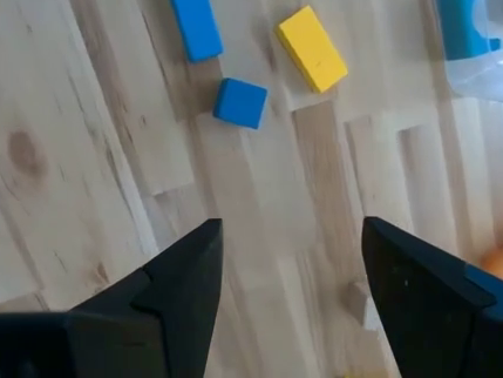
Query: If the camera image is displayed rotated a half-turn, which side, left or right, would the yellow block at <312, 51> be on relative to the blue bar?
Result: Left.
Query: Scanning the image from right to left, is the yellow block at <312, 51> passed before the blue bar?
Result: Yes.
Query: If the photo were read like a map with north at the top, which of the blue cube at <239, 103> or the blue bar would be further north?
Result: The blue bar.
